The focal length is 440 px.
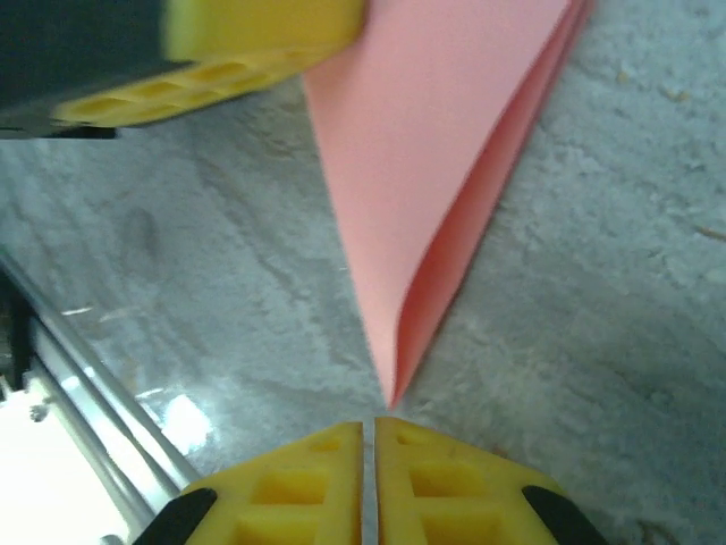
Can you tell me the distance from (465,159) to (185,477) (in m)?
0.166

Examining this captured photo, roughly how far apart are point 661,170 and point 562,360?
35mm

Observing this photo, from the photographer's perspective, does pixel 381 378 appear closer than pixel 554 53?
No

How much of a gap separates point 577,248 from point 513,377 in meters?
0.027

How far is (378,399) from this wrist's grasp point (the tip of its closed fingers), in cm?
1.5

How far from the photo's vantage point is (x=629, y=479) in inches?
2.92

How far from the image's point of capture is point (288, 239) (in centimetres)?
11.9

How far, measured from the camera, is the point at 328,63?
99 millimetres

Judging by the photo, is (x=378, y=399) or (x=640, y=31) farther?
(x=378, y=399)

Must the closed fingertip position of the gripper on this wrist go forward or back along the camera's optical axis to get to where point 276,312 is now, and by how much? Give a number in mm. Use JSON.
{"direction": "forward", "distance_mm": 33}

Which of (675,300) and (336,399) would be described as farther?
(336,399)

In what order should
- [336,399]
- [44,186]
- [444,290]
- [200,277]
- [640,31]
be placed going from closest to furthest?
[640,31]
[444,290]
[336,399]
[200,277]
[44,186]

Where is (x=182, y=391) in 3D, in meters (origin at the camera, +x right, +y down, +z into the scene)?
(-0.070, 0.045, 0.169)

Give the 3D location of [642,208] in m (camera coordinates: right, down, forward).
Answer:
(0.043, -0.010, 0.068)

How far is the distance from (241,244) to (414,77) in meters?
0.072

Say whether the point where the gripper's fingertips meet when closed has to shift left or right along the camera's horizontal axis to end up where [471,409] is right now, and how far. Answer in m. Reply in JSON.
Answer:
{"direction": "right", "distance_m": 0.021}

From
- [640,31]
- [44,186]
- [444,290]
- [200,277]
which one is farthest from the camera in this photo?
[44,186]

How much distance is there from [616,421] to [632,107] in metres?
0.051

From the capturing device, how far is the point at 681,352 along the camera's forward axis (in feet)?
0.220

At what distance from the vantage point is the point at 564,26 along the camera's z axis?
6.9 centimetres

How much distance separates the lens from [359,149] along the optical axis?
97 mm

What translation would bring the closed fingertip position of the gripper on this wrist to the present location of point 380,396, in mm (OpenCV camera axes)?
(3, -6, 13)

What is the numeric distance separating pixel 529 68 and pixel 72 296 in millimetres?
243

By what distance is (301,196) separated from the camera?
0.114m

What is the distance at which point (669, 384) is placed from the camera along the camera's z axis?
6.9cm

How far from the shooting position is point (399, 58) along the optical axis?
8.7cm

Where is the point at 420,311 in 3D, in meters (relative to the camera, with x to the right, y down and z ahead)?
(0.012, 0.008, 0.093)
